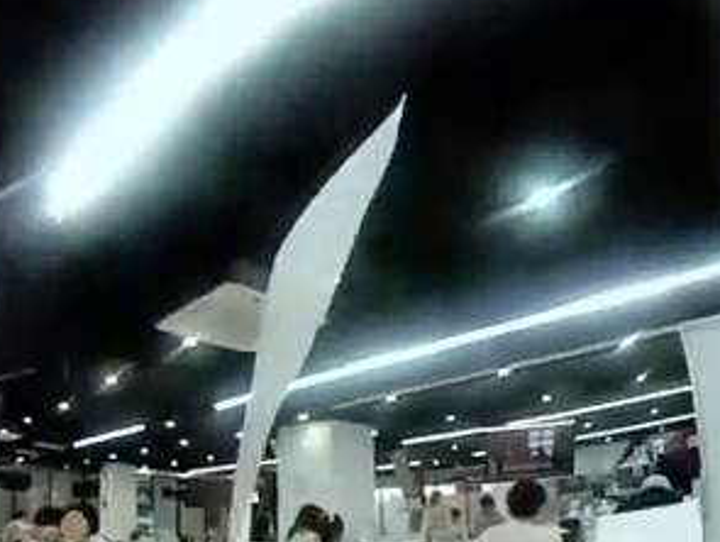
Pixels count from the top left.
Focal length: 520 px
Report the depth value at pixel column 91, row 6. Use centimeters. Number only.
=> 164.6
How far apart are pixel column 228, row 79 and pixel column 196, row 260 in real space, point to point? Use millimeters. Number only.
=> 1394
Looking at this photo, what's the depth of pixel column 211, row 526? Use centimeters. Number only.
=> 451.9
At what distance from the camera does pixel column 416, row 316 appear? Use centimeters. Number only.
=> 420.8
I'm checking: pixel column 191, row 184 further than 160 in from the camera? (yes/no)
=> no
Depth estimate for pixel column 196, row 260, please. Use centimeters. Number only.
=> 319.9
